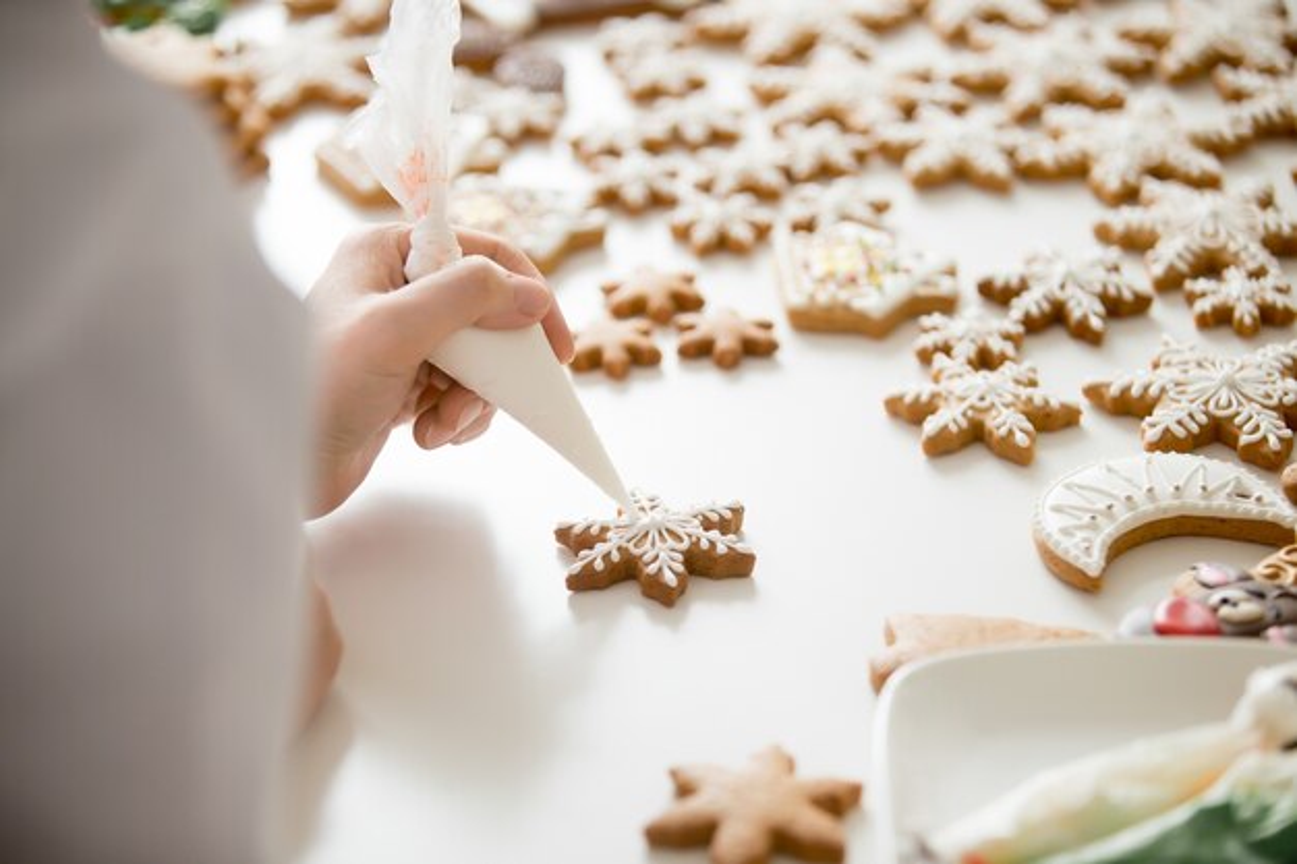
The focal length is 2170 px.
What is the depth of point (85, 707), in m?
0.505
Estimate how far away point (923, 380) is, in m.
0.826
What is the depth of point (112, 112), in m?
0.499
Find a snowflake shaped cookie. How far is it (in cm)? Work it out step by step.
Pixel: (1051, 65)
Opposite edges: (954, 67), (1150, 63)
Size in the image = sqrt((1150 - 954)**2 + (67 - 63)**2) = 196 px
Actual size ~ 9.0 cm
Depth = focal length * actual size / size in the image = 2170 * 9.0 / 196 = 99.6 cm
